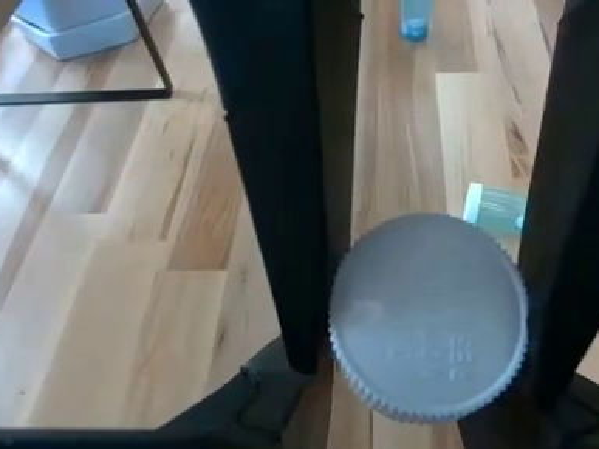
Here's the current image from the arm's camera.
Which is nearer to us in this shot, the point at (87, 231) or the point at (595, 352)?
the point at (595, 352)
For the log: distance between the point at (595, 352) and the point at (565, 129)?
roughly 8.9 inches
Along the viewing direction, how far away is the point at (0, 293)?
roughly 12.7 inches
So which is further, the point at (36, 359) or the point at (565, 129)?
the point at (36, 359)
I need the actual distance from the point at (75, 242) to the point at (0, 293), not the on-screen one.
roughly 2.0 inches
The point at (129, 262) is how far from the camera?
roughly 12.6 inches
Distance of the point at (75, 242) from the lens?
roughly 13.2 inches
